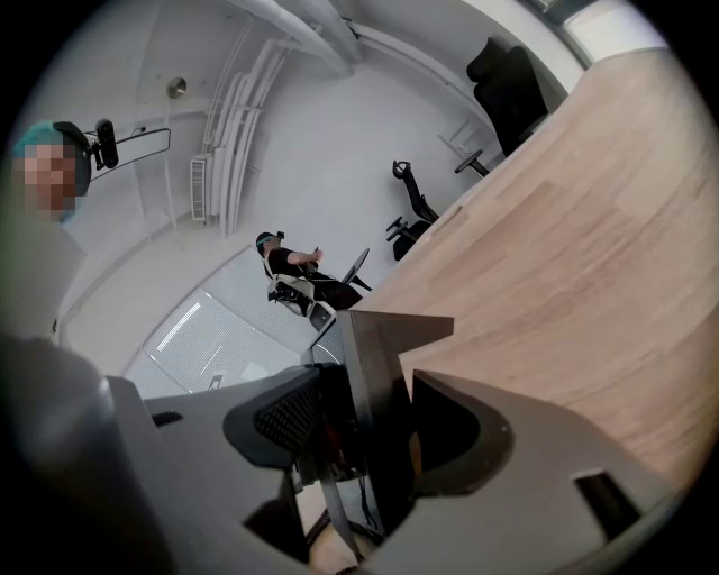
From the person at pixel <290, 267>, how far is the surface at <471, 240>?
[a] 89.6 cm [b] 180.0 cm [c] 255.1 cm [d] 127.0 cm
d
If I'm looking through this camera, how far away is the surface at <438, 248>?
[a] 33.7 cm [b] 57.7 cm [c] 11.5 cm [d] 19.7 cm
a
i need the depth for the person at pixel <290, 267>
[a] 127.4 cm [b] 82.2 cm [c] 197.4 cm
a
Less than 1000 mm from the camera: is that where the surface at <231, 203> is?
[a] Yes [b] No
b
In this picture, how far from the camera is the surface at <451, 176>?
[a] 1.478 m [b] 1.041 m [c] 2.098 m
a
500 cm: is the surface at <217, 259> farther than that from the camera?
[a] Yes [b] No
b
